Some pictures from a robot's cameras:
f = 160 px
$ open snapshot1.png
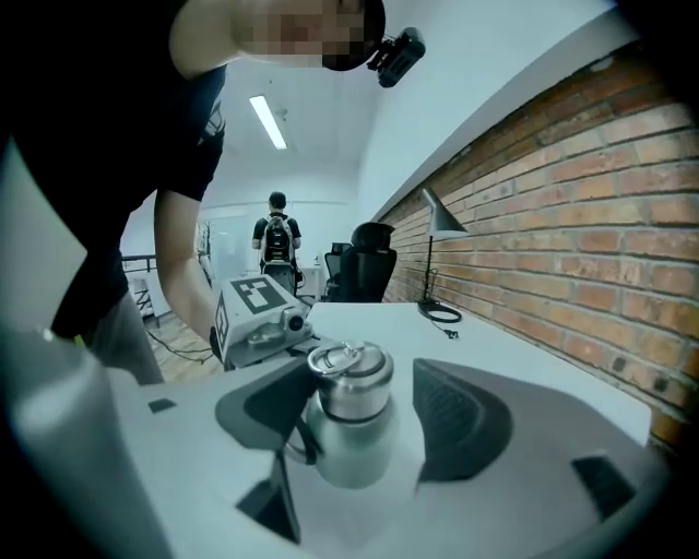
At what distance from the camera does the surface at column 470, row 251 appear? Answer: 56.5 centimeters
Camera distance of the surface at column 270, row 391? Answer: 5.9 centimeters
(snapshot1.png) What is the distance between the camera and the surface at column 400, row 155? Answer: 93.9 centimeters
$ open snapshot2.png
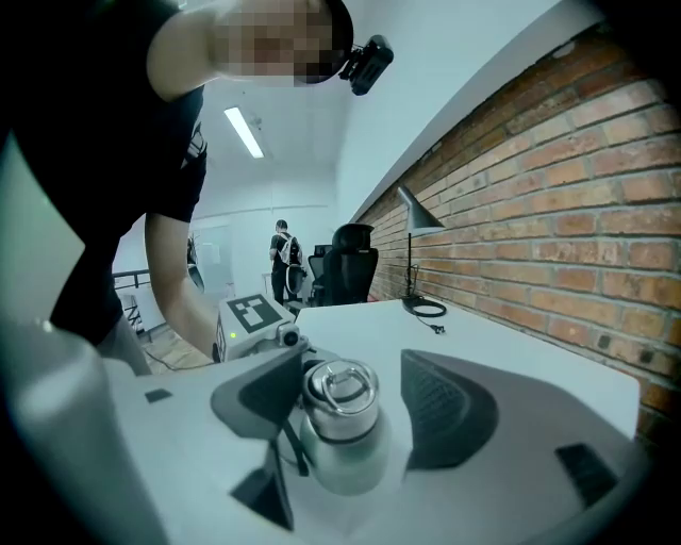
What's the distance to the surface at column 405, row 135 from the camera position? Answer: 54.2 centimeters
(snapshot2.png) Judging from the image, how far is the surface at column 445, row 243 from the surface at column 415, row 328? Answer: 39.4 centimeters
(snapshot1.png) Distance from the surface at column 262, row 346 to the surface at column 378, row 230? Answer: 90.6 centimeters
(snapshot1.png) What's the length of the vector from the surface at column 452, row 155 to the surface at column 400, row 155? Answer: 50.4 centimeters
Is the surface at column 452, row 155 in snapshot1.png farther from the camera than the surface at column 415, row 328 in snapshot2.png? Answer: yes
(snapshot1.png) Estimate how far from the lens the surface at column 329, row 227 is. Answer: 346.8 centimeters
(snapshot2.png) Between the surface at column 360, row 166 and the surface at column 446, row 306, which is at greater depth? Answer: the surface at column 360, row 166
